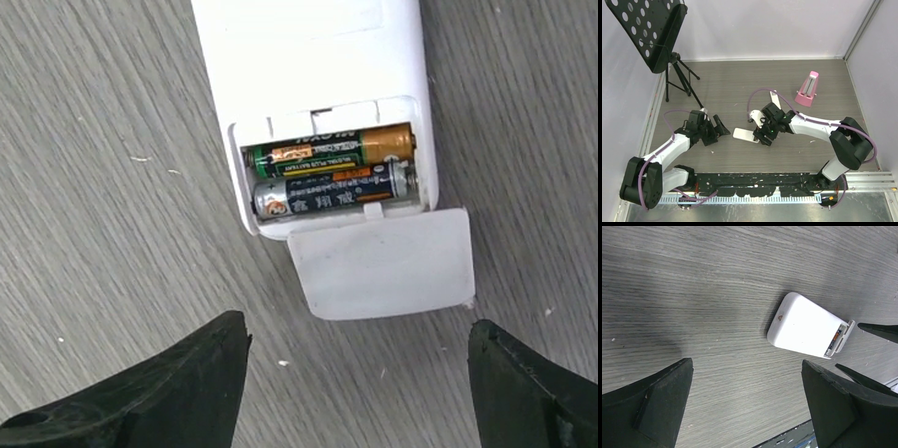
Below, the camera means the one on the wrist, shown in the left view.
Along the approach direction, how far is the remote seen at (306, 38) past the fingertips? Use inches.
About 1.6 in.

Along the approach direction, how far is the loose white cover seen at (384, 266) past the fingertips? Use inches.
About 0.5 in.

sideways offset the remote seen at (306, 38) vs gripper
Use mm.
Left by 11 mm.

